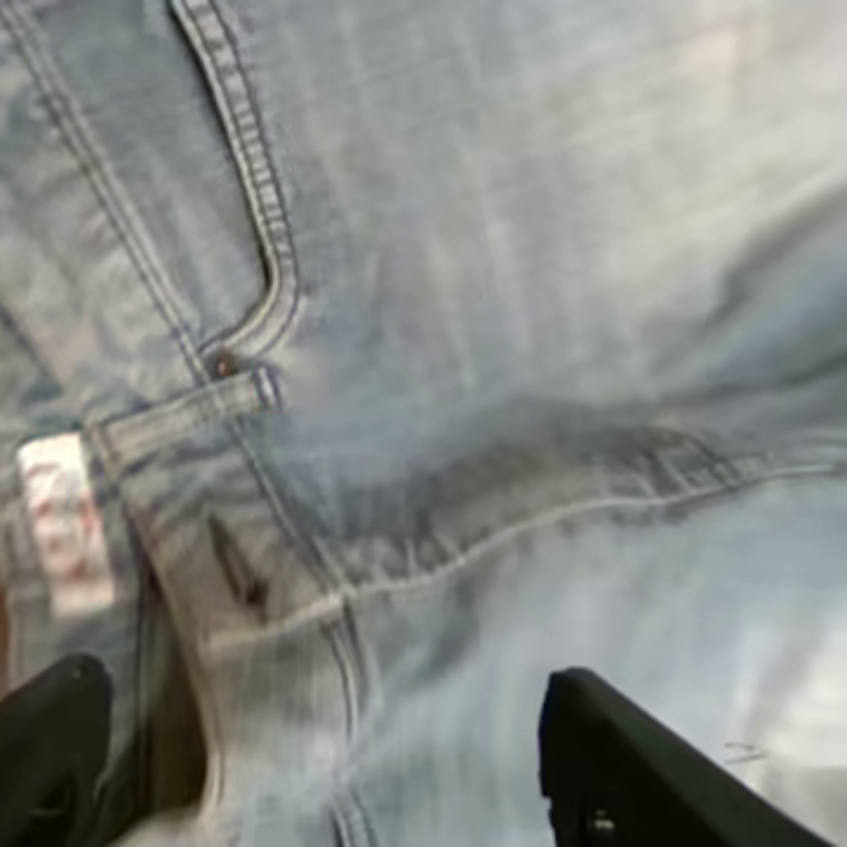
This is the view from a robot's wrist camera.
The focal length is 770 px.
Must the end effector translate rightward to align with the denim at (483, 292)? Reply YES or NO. YES
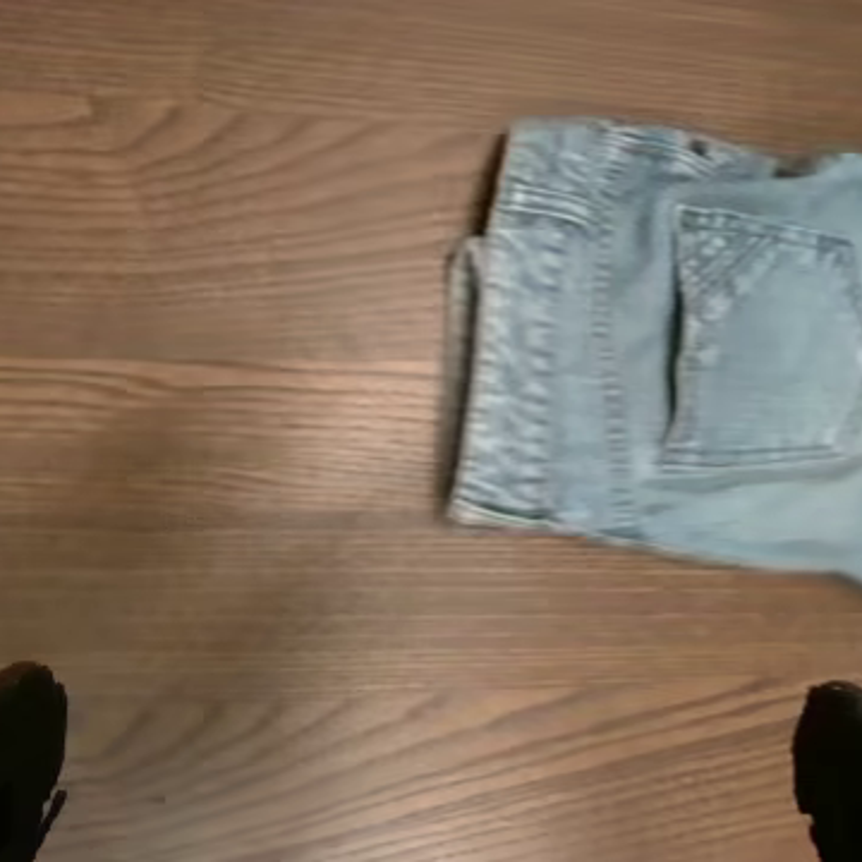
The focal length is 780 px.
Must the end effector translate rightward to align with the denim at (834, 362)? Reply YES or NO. YES
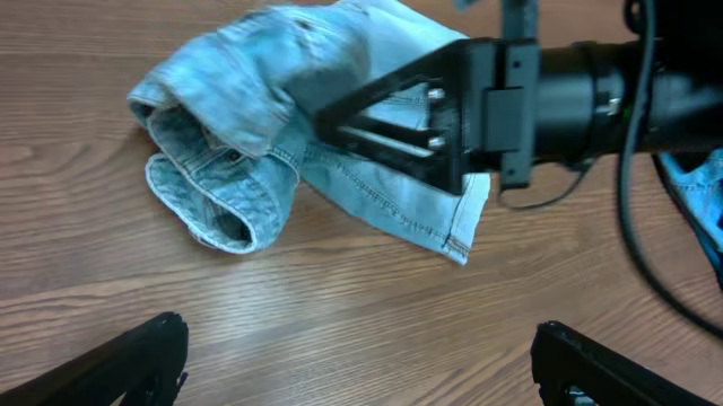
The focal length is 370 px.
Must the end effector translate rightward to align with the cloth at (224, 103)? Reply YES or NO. NO
